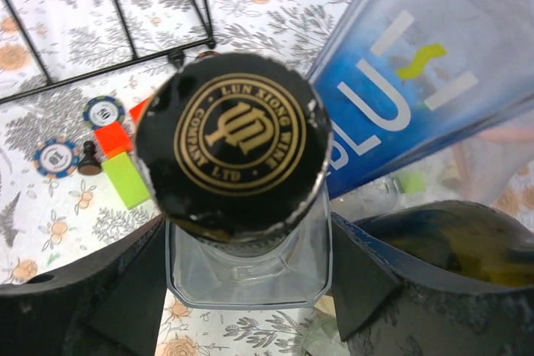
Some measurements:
Question: With the gripper opened to 10 mm, will the red block located at 114,140 fit between the fingers? True or false?
Answer: false

Question: Which is nearer in depth, the red block located at 114,140 or the bottle located at 464,236?
Answer: the bottle

